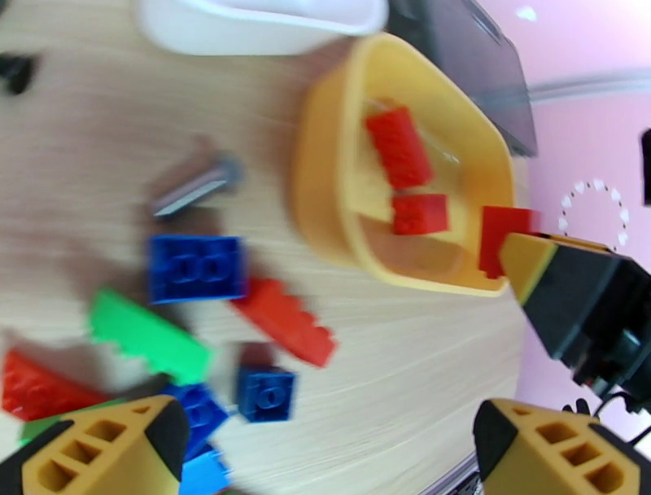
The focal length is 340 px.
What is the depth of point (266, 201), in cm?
20.7
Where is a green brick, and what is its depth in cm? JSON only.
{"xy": [146, 335], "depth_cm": 13.2}
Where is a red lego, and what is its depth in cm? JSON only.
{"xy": [272, 310], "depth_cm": 17.6}
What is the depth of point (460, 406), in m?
0.382
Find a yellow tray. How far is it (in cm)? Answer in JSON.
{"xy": [342, 191], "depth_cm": 16.0}
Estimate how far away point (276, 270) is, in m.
0.212
